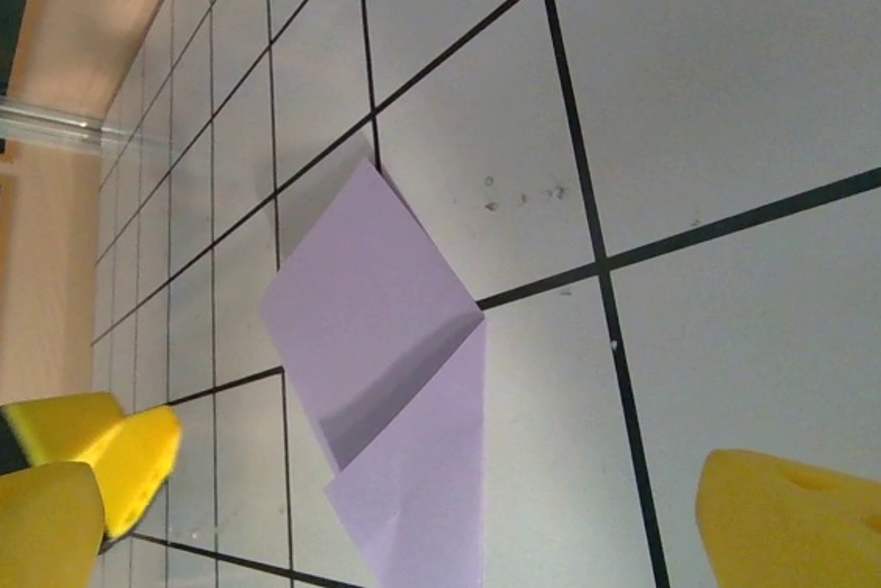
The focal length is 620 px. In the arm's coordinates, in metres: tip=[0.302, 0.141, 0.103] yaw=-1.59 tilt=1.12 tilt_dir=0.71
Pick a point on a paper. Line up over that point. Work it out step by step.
Paper: pixel (375, 326)
Going straight down, the gripper lands at: (713, 462)
Offset right in the image ≈ -0.134 m
Offset up in the image ≈ 0.052 m
Image right, in the arm's axes = (cos(yaw), sin(yaw)) = (cos(-1.59), sin(-1.59)) = (-0.019, -1.000)
Image up, in the arm's axes = (-sin(yaw), cos(yaw)) = (1.000, -0.019)
Move = offset right × image right + offset up × image up = -0.134 × (-0.019, -1.000) + 0.052 × (1.000, -0.019) = (0.055, 0.133) m
Goal = tip + move = (0.302, 0.141) + (0.055, 0.133) = (0.357, 0.274) m
Length of the move = √(0.055² + 0.133²) = 0.144 m
Lined up already (within 0.02 m)? 0.144 ≥ 0.02, so no
